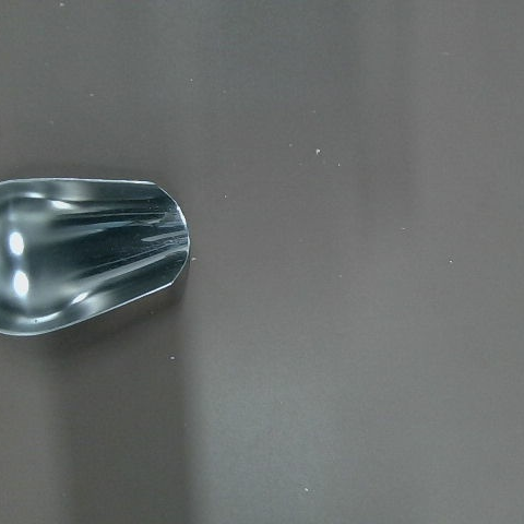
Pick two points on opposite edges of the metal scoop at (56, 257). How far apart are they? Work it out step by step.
Real size ≈ 9.9 cm
Opposite edges: (56, 178), (56, 331)
Size in pixels = 331 - 178 = 153 px
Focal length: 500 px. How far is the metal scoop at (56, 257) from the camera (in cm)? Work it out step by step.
Depth = focal length × real size / size in pixels = 500 × 9.9 / 153 = 32.4 cm
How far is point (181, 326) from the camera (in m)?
0.357
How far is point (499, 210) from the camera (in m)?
0.352
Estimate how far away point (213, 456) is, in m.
0.361
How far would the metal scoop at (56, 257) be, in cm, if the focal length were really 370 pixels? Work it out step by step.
Depth = focal length × real size / size in pixels = 370 × 9.9 / 153 = 23.9 cm
